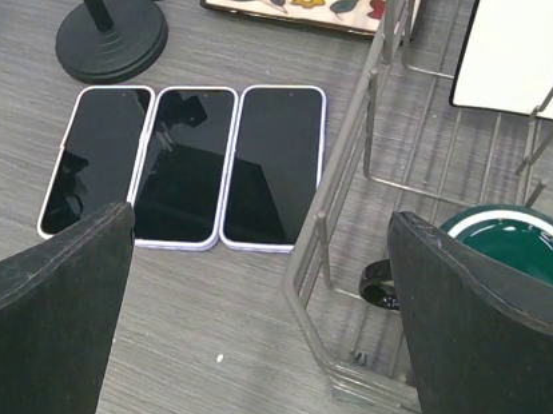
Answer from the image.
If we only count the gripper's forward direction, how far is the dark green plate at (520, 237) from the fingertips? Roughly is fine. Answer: Roughly 0.05 metres.
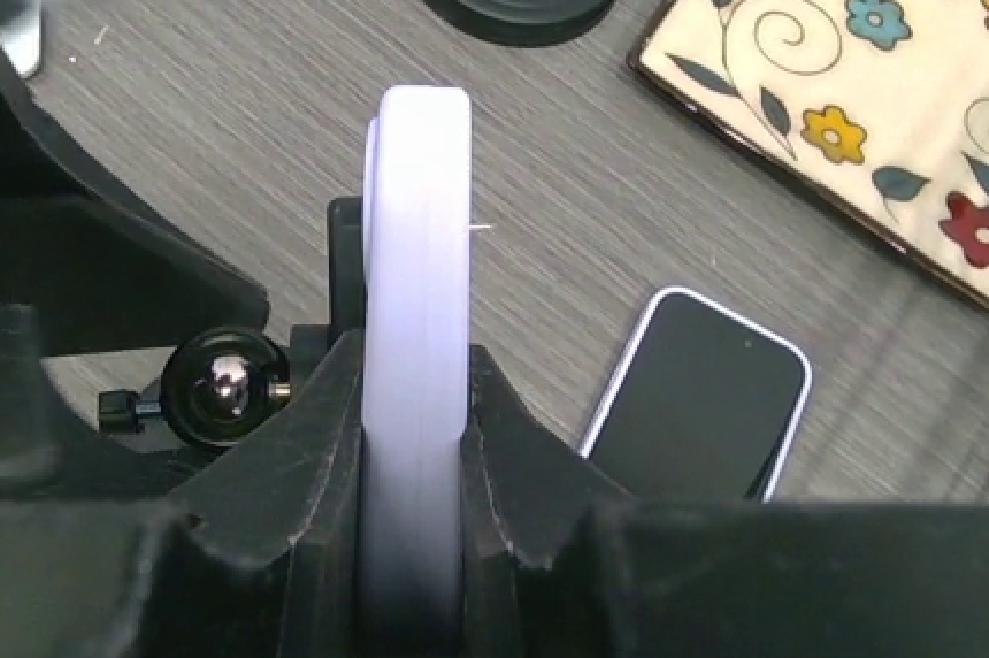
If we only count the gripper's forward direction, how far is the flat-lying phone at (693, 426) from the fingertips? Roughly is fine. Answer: Roughly 0.10 metres.
